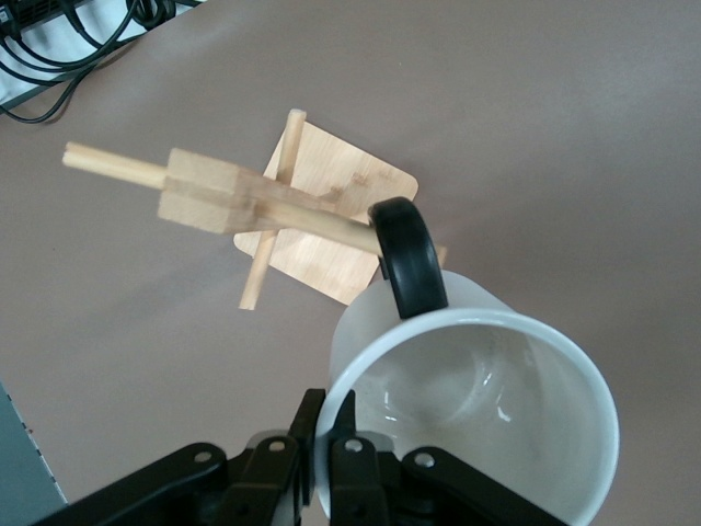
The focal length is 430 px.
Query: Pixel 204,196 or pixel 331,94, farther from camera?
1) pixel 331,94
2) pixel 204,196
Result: 1
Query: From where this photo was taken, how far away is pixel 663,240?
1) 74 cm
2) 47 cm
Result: 2
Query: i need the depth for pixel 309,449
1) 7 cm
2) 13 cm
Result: 2
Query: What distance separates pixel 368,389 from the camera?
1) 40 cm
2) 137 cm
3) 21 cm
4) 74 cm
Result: 3
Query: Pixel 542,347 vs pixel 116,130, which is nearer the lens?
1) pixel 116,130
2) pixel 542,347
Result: 2
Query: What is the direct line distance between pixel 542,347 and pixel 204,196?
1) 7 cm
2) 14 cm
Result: 2
